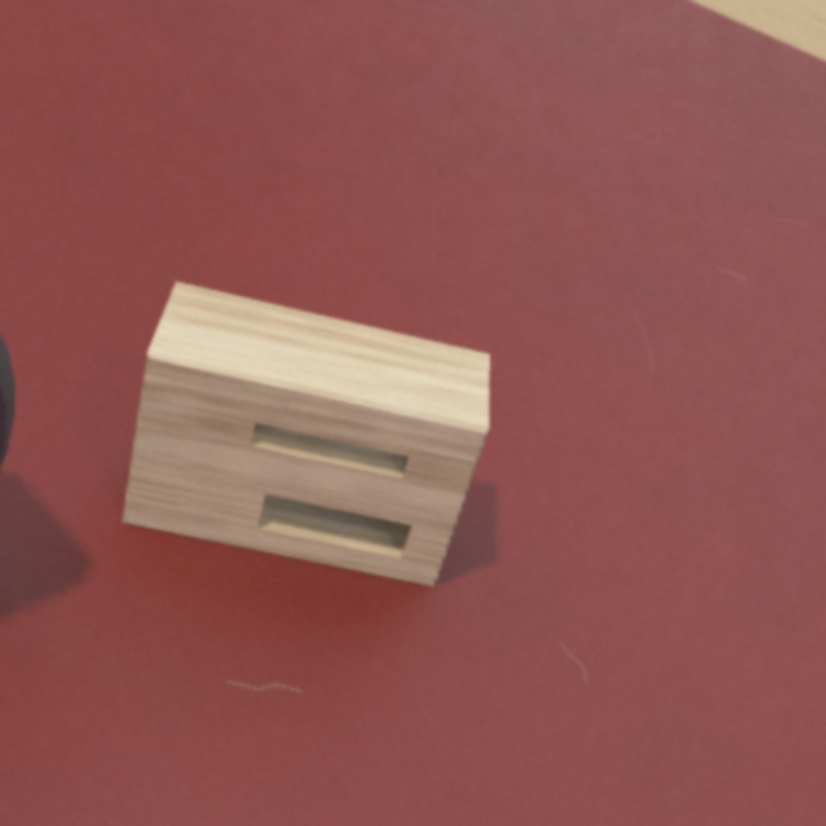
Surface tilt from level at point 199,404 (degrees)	90
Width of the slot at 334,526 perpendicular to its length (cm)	1
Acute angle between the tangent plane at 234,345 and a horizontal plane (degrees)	0
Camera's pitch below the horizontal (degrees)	36
